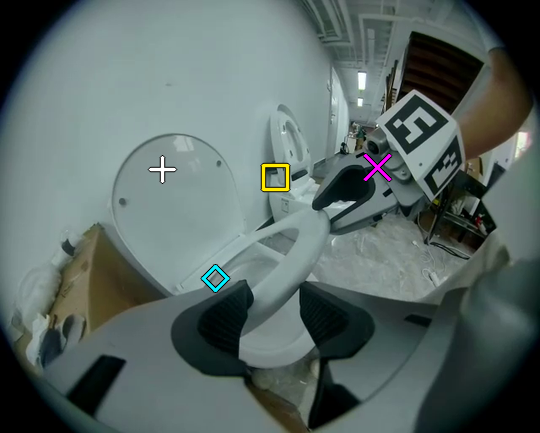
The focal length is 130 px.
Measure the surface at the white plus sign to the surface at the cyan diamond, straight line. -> 35.2 centimeters
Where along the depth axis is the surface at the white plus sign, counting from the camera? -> 23.9 centimeters
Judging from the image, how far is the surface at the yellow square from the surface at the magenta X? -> 84.1 centimeters
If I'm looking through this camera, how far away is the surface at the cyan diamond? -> 37.6 centimeters
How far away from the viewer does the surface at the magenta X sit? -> 12.5 centimeters
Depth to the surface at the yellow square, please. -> 92.3 centimeters
